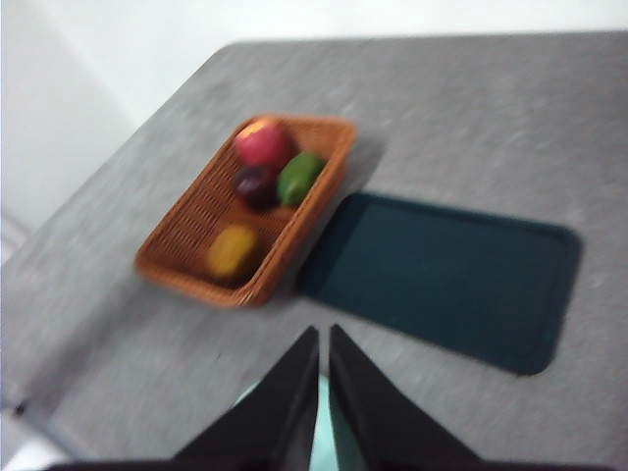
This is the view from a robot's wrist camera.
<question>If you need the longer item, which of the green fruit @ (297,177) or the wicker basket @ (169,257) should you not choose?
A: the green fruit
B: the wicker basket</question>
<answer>A</answer>
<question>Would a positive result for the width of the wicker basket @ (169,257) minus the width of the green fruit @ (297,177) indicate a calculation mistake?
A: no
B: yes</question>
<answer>A</answer>
